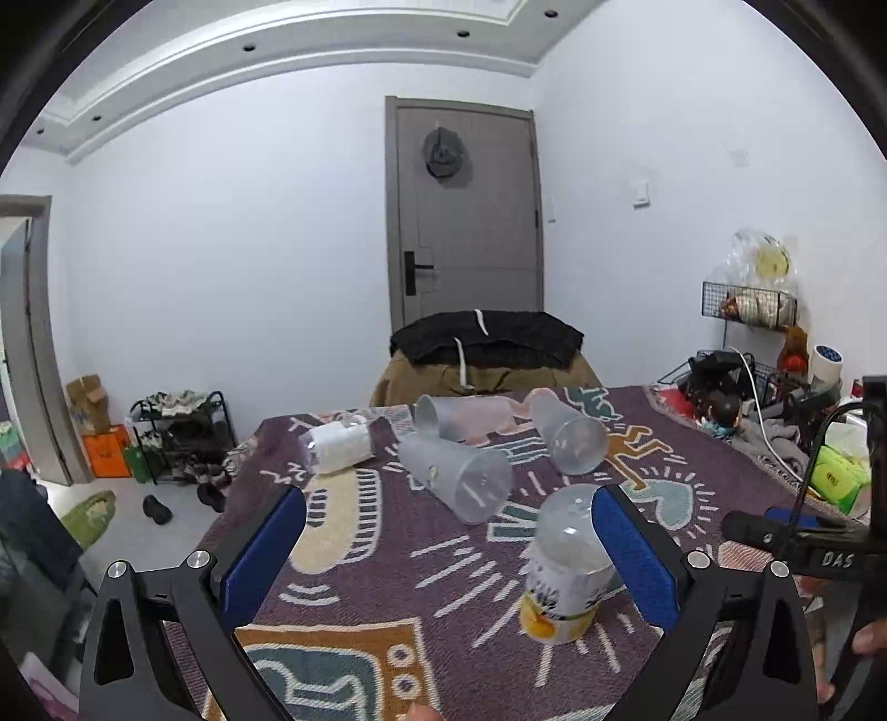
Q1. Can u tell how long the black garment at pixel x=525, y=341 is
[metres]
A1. 0.478 m.

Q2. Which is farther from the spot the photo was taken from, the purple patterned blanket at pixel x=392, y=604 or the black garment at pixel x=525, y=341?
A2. The farther one is the black garment.

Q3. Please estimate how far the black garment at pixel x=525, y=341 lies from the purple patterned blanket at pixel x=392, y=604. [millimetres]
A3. Roughly 703 mm in a straight line.

